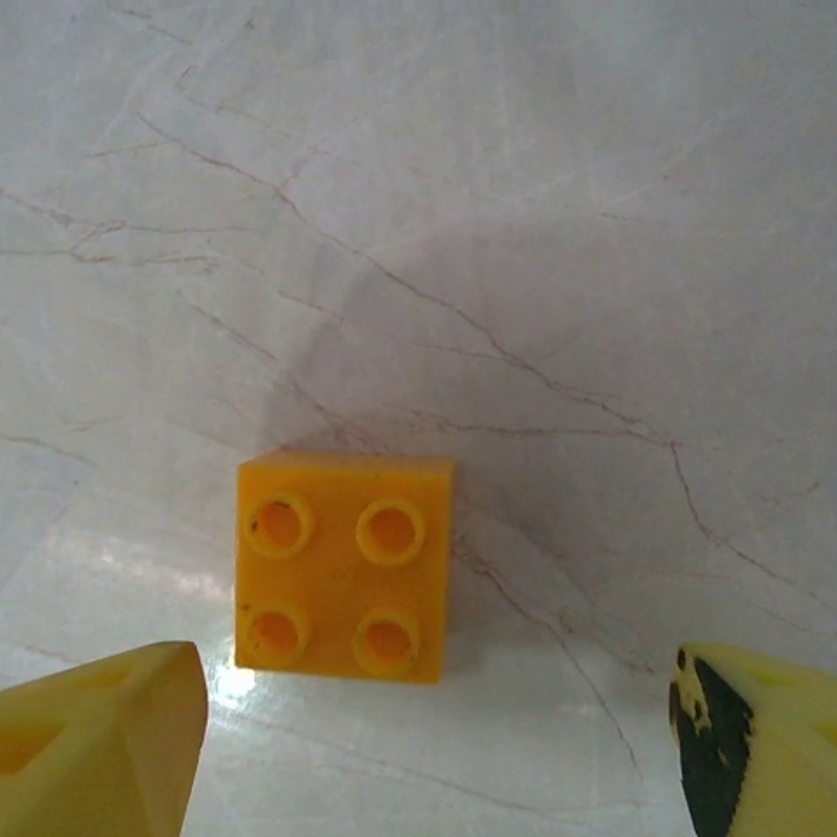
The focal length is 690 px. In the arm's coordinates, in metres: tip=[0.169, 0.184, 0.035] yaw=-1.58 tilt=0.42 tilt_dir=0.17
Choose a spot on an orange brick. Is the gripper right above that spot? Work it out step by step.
Orange brick: pixel (342, 532)
Going straight down, the gripper lands at: (439, 662)
Offset right in the picture ~ -0.014 m
Offset up in the picture ~ 0.019 m
Picture right, in the arm's axes = (cos(yaw), sin(yaw)) = (cos(-1.58), sin(-1.58)) = (-0.009, -1.000)
Picture up, in the arm's axes = (-sin(yaw), cos(yaw)) = (1.000, -0.009)
Move = offset right * picture right + offset up * picture up = -0.014 * (-0.009, -1.000) + 0.019 * (1.000, -0.009) = (0.019, 0.014) m
Target = tip + move = (0.169, 0.184) + (0.019, 0.014) = (0.188, 0.198) m
Distance to move = sqrt(0.019**2 + 0.014**2) = 0.024 m
Lined up (within 0.02 m)? 0.024 >= 0.02, so no
